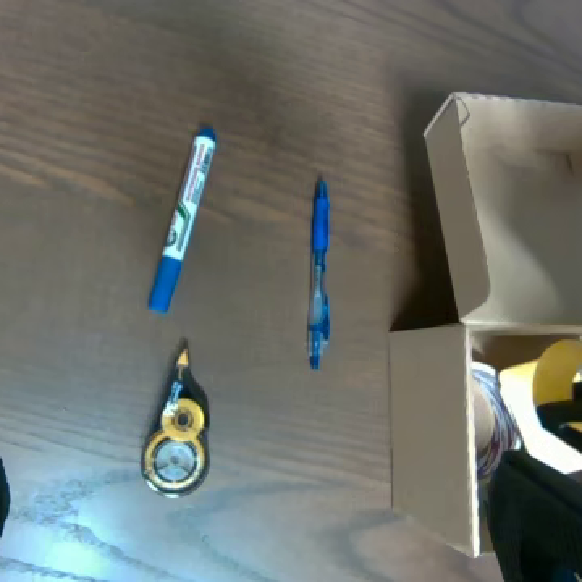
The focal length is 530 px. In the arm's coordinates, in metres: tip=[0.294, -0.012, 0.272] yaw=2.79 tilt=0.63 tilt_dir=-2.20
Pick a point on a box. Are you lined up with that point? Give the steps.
Box: pixel (571, 183)
Spot straight below the gripper: (161, 395)
Error right in the image: about 0.264 m
Error up in the image: about 0.145 m
Image right, in the arm's axes = (cos(yaw), sin(yaw)) = (cos(2.79), sin(2.79)) = (-0.939, 0.344)
Image up, in the arm's axes = (-sin(yaw), cos(yaw)) = (-0.344, -0.939)
Move = error right * image right + error up * image up = 0.264 * (-0.939, 0.344) + 0.145 * (-0.344, -0.939) = (-0.298, -0.045) m
Target = tip + move = (0.294, -0.012) + (-0.298, -0.045) = (-0.004, -0.057) m
Distance to move = sqrt((-0.298)^2 + (-0.045)^2) = 0.301 m
Lined up (within 0.02 m)? 0.301 >= 0.02, so no
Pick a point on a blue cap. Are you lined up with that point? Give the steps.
Blue cap: pixel (168, 267)
Spot straight below the gripper: (161, 395)
Error right in the image: about 0.002 m
Error up in the image: about 0.089 m
Image right, in the arm's axes = (cos(yaw), sin(yaw)) = (cos(2.79), sin(2.79)) = (-0.939, 0.344)
Image up, in the arm's axes = (-sin(yaw), cos(yaw)) = (-0.344, -0.939)
Move = error right * image right + error up * image up = 0.002 * (-0.939, 0.344) + 0.089 * (-0.344, -0.939) = (-0.032, -0.083) m
Target = tip + move = (0.294, -0.012) + (-0.032, -0.083) = (0.262, -0.095) m
Distance to move = sqrt((-0.032)^2 + (-0.083)^2) = 0.089 m
Lined up (within 0.02 m)? 0.089 >= 0.02, so no
